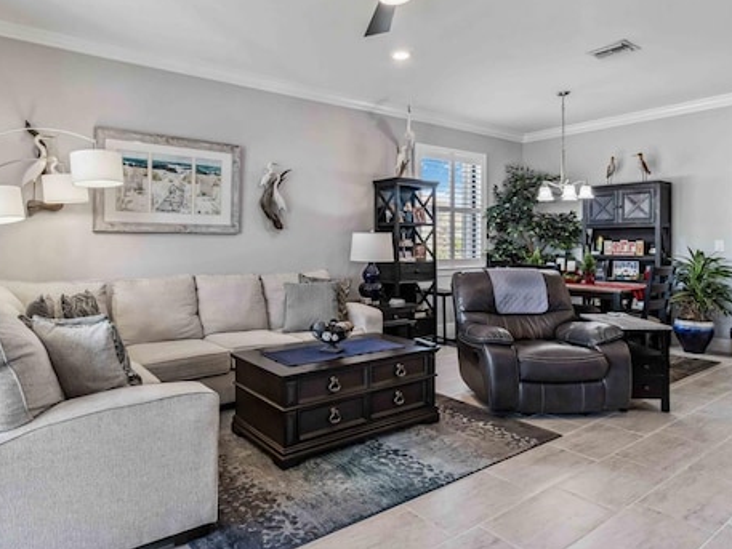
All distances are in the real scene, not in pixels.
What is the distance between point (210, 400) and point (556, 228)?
5764mm

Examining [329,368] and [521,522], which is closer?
[521,522]

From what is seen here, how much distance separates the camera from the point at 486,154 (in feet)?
22.8

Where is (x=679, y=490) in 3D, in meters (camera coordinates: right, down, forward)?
(1.50, 1.03, 2.61)

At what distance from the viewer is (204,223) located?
174 inches

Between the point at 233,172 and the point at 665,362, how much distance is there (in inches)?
146

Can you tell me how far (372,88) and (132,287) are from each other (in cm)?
301

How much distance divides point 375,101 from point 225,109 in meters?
1.75

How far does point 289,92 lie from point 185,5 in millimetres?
1759

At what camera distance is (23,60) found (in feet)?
11.4

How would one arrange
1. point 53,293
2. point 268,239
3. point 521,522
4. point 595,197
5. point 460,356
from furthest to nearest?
1. point 595,197
2. point 268,239
3. point 460,356
4. point 53,293
5. point 521,522

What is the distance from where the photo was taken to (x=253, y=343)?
3.74 metres

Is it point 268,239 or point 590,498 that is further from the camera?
point 268,239

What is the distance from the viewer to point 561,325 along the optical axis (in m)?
4.13

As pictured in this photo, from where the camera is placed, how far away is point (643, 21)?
12.0 ft

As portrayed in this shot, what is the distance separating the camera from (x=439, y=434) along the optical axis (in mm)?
3201

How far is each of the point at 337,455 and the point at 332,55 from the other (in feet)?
10.2

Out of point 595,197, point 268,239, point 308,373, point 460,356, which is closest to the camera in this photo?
point 308,373

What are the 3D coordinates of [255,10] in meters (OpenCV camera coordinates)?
(-0.74, -1.77, 3.28)

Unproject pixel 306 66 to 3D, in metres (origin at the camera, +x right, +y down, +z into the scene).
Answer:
(-0.53, -1.84, 4.39)

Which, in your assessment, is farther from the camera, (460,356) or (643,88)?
(643,88)

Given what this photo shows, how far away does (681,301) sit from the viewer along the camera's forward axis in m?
5.65

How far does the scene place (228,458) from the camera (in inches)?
109
